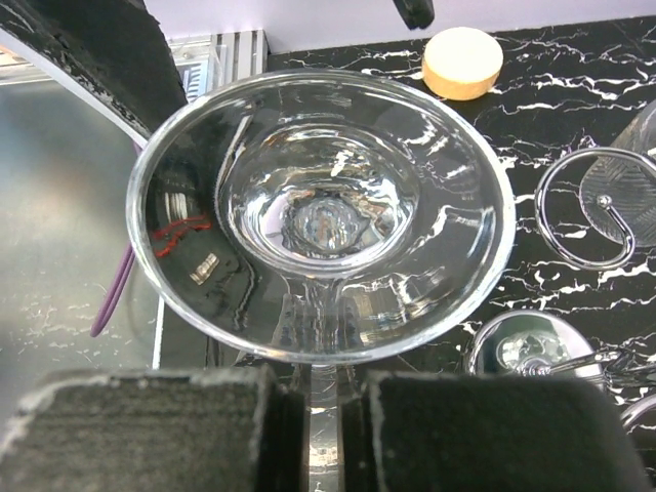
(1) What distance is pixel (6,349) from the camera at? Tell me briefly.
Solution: Maybe 51.0cm.
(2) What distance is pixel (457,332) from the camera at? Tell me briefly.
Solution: Maybe 47.4cm.
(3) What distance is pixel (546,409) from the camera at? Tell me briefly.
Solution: Maybe 3.2cm.
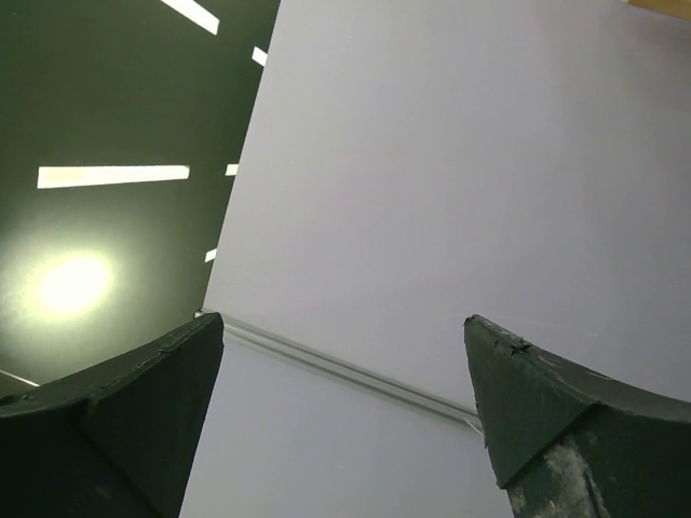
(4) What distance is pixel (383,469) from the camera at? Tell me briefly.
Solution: Maybe 78.9cm.
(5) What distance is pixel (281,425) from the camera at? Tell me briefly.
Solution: Maybe 80.5cm.
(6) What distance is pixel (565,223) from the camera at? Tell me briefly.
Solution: Maybe 69.1cm.
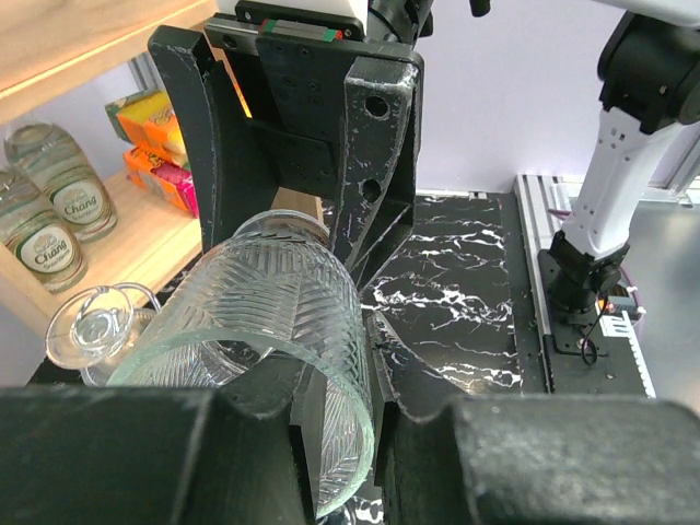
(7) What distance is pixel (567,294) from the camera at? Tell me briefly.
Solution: Maybe 62.8cm.
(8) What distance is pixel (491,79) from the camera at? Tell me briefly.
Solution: Maybe 73.1cm.
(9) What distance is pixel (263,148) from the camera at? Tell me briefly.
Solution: Maybe 20.7cm.
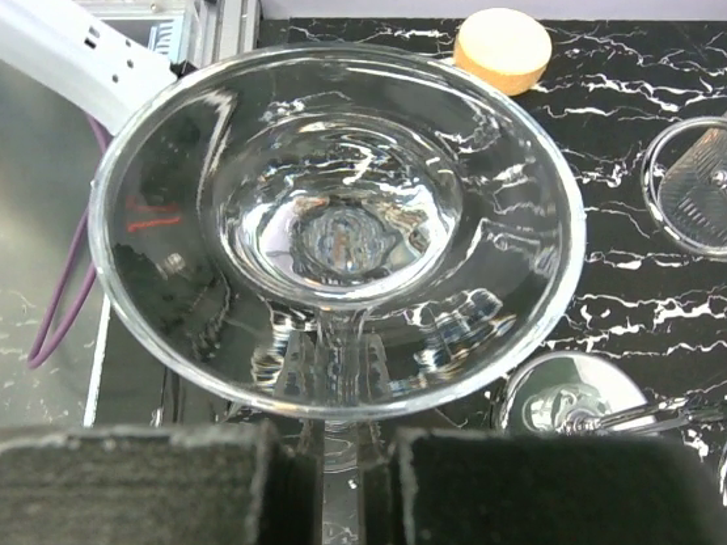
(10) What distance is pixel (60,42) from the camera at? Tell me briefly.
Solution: Maybe 34.5cm.
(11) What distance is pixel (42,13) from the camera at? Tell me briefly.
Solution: Maybe 33.5cm.
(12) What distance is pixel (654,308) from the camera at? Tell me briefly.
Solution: Maybe 52.1cm.
